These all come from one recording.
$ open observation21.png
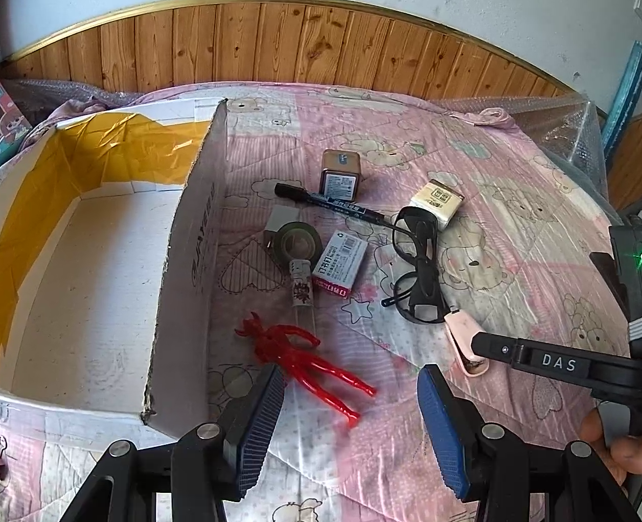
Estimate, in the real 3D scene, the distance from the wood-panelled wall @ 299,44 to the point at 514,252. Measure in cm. Around 58.6 cm.
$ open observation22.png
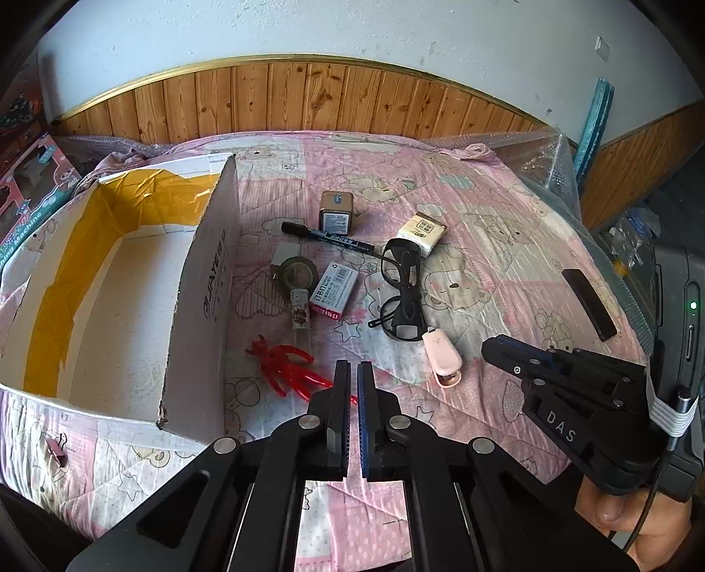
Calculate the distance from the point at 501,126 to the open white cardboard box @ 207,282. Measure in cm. Around 92.1 cm.
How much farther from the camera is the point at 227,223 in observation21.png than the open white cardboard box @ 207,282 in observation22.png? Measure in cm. 13.3 cm.
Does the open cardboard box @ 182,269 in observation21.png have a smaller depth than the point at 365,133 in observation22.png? Yes.
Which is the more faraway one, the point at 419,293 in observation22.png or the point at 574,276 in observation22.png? The point at 574,276 in observation22.png.
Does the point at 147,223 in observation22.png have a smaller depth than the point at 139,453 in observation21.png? No.
